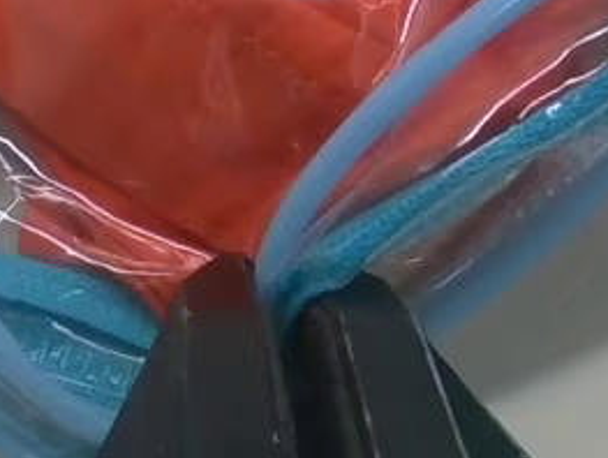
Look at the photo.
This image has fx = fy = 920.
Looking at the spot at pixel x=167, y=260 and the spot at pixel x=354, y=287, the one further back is the spot at pixel x=167, y=260.
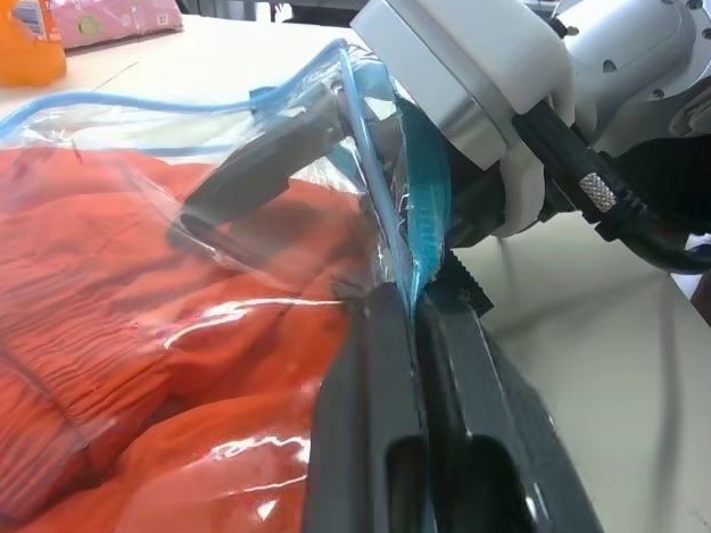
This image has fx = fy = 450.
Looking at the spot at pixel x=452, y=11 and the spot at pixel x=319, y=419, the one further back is the spot at pixel x=452, y=11.
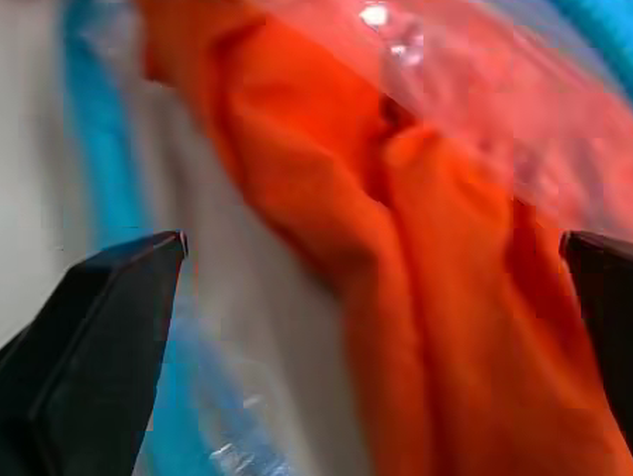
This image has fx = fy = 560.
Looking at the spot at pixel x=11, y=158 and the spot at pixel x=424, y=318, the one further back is the spot at pixel x=11, y=158.
